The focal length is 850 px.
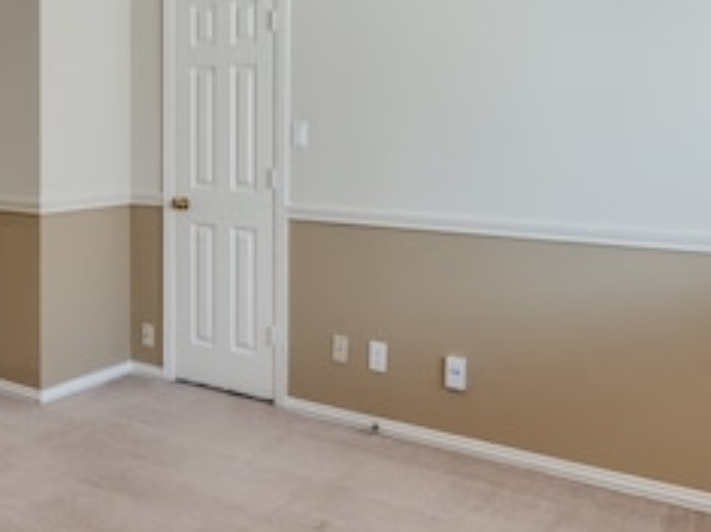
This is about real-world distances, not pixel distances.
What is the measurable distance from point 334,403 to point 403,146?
124cm

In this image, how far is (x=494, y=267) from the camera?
3605 millimetres

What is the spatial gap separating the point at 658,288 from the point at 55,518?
2.30 meters

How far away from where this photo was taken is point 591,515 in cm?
327

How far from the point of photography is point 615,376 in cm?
343

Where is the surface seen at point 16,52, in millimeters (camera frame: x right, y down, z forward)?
(-1680, -1056, 3937)

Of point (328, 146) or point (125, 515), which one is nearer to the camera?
point (125, 515)

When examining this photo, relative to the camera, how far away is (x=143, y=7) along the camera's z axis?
4274 millimetres

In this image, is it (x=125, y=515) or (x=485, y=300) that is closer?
(x=125, y=515)

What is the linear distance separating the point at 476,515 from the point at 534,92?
1.59 meters

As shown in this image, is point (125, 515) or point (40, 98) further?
point (40, 98)

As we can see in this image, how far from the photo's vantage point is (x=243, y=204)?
4142mm

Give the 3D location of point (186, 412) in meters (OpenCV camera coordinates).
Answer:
(-0.82, 0.67, 4.08)

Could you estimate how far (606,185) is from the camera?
11.0 feet

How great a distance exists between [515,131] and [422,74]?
467 millimetres

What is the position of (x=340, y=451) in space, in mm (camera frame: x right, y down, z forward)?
(-88, 750, 3720)

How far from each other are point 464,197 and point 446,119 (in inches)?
13.2

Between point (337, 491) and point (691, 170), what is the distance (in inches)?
68.3

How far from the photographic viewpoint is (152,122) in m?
4.36

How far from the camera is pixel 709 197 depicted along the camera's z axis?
318 centimetres

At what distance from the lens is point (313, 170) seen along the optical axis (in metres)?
3.94
